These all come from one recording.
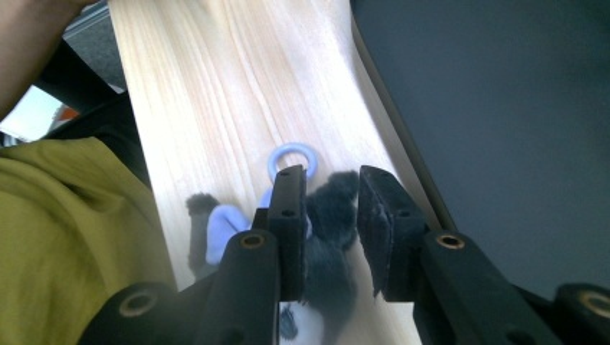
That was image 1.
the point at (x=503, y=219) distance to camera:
6 inches
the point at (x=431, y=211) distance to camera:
6 inches
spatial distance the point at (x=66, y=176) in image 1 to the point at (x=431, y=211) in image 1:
12 inches
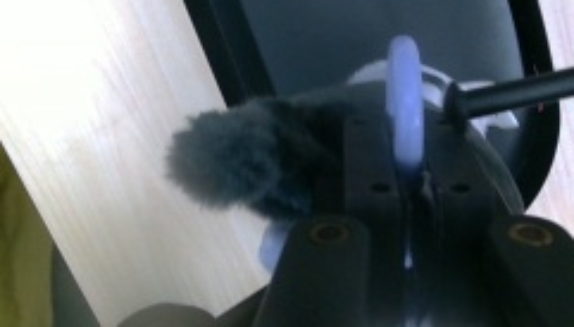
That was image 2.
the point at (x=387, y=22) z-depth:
10 inches
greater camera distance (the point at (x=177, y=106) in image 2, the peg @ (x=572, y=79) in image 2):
the point at (x=177, y=106) in image 2
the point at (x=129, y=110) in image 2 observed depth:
12 inches
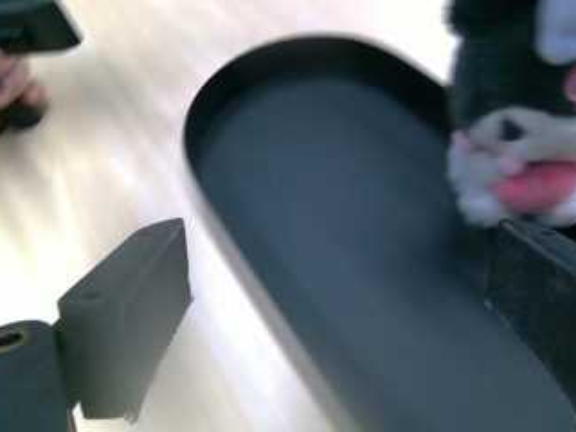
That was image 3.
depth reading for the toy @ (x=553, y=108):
5 inches
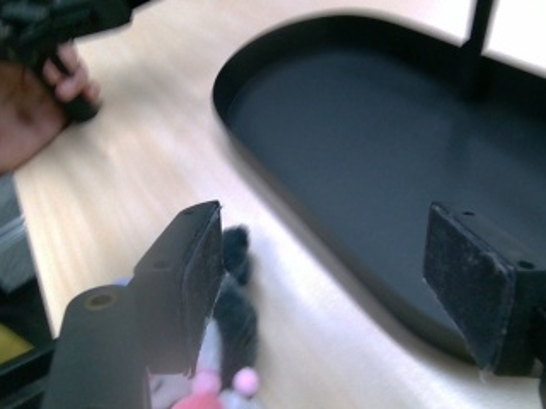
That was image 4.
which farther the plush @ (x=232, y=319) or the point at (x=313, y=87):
the point at (x=313, y=87)
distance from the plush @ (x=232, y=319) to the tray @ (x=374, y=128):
6 inches
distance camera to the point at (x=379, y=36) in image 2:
10 inches
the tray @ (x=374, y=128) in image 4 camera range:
10 inches
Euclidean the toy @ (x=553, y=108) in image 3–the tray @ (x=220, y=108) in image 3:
8 inches
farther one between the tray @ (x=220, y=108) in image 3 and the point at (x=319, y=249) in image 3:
the tray @ (x=220, y=108) in image 3
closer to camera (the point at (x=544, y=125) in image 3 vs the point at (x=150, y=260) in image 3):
the point at (x=150, y=260) in image 3
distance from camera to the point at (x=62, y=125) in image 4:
13 inches
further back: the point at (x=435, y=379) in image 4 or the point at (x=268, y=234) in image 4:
the point at (x=268, y=234) in image 4
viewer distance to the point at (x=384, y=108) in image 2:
5 inches
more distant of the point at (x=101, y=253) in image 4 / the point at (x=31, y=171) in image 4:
the point at (x=31, y=171) in image 4
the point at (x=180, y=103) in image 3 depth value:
11 inches
